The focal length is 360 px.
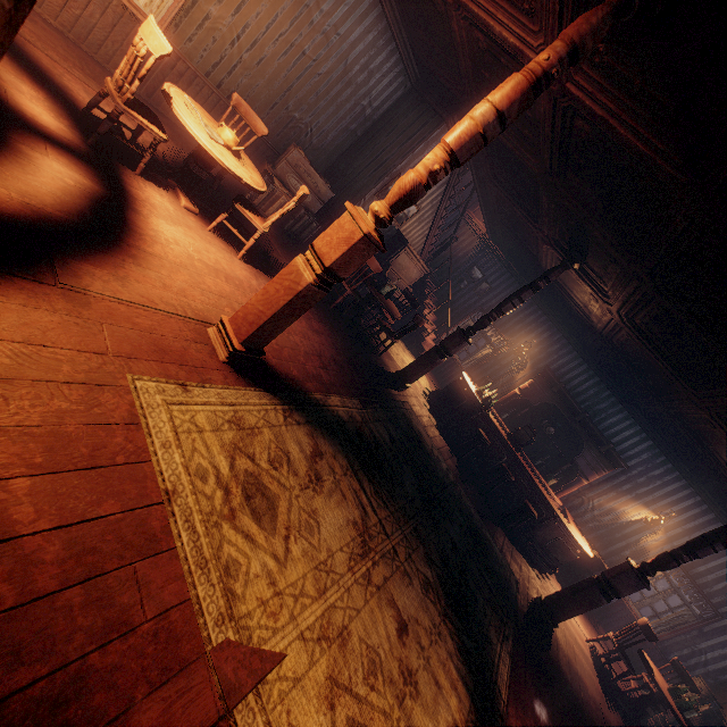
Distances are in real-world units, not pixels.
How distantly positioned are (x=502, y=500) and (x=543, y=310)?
583 cm

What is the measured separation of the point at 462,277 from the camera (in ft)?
39.5

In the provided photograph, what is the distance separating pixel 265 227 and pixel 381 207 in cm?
234

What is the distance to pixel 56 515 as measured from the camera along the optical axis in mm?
1546

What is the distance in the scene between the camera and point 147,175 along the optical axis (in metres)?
4.08

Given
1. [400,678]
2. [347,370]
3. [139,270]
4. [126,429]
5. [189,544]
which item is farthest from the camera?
[347,370]

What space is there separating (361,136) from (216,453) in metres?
7.89

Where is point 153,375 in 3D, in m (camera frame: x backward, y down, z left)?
(-2.43, 0.08, 1.40)

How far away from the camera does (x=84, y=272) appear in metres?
2.47

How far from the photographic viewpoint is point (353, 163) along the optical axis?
796 cm

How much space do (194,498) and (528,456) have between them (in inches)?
396

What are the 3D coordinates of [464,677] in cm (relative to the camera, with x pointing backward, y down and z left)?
(-312, 270, -86)

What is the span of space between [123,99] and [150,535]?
3811mm

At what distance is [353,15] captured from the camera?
236 inches

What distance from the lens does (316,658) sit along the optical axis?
6.89 ft

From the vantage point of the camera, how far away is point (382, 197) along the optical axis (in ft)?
26.1

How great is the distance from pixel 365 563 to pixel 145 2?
7100 millimetres

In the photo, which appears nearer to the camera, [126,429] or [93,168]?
[126,429]

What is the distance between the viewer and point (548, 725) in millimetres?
3910

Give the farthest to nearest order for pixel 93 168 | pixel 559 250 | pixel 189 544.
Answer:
pixel 559 250 → pixel 93 168 → pixel 189 544

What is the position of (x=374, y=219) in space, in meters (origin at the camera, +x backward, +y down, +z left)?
(-2.79, -1.10, -0.08)

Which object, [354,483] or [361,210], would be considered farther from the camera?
[354,483]

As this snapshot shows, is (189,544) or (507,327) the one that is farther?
(507,327)
